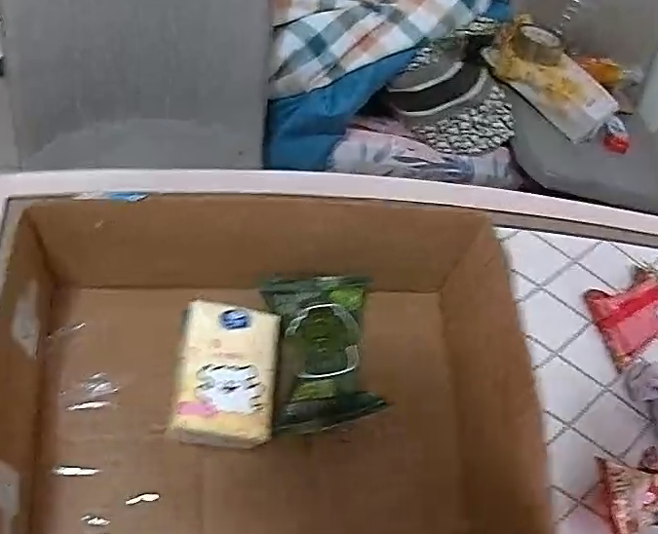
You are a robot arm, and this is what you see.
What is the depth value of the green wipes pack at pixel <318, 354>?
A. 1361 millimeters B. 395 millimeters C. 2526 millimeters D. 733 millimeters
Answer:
B.
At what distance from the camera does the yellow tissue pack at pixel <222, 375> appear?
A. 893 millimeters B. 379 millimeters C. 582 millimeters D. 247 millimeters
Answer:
B.
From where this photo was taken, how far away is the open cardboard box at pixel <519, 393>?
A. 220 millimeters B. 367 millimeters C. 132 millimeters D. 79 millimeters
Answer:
B.
